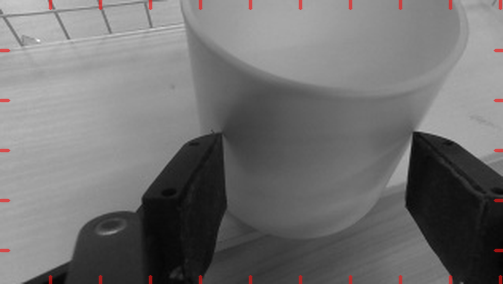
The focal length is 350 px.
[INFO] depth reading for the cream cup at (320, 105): 0.073m
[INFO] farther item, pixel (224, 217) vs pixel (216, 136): Pixel (224, 217)
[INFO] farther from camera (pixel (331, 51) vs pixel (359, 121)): Pixel (331, 51)
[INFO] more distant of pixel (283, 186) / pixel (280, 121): Pixel (283, 186)
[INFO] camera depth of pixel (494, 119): 0.190m
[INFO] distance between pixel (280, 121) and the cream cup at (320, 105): 0.011m
